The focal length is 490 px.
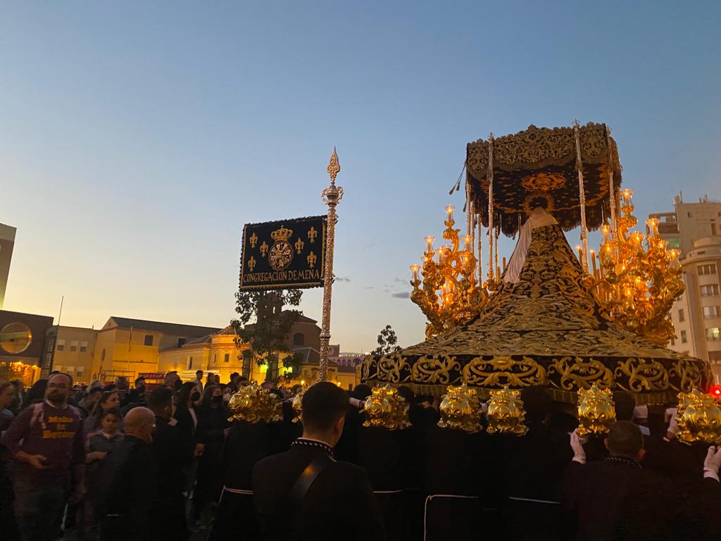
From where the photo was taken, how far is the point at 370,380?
268 inches

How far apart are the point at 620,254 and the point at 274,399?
235 inches

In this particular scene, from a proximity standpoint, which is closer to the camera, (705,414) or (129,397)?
(705,414)

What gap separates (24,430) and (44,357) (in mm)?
45333

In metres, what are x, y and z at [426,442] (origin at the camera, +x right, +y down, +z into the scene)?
(0.54, 1.40, 4.00)

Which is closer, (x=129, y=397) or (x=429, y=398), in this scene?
(x=429, y=398)

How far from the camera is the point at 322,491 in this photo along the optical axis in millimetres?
2074

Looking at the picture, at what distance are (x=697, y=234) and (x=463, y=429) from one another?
6332 centimetres

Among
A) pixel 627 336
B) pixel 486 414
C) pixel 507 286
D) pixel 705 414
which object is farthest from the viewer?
pixel 507 286

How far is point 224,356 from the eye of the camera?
148 feet

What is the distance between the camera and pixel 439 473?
3.83 metres

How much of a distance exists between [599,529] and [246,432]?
2882mm

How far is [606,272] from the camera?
7.70 metres

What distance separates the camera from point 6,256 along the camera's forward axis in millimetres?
46125

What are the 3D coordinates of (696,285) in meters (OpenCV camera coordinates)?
(31.04, 1.40, 45.28)

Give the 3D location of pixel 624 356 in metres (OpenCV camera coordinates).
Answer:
(2.95, 0.96, 5.46)

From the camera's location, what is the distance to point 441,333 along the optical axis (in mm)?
8383

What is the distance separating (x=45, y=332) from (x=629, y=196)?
44067mm

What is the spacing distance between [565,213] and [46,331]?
4247cm

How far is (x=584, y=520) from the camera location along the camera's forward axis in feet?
8.87

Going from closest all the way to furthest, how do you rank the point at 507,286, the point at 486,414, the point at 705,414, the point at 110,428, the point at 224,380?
the point at 705,414
the point at 486,414
the point at 110,428
the point at 507,286
the point at 224,380

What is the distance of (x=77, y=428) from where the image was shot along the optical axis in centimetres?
496
